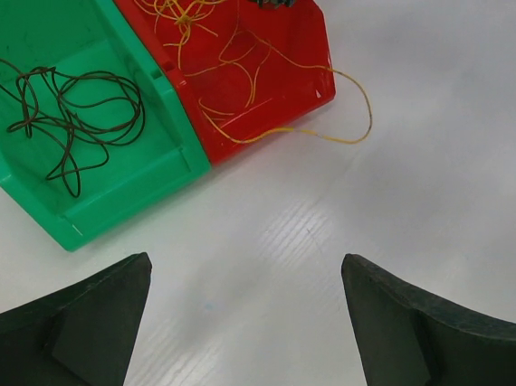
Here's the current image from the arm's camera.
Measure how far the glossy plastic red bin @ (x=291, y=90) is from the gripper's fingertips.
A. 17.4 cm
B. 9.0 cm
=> A.
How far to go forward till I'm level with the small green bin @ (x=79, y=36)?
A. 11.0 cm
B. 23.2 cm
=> B.
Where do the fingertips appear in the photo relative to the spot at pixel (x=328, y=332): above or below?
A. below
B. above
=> B.
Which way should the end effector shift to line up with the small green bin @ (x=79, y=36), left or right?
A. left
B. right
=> A.
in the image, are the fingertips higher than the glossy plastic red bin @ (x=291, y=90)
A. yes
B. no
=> B.
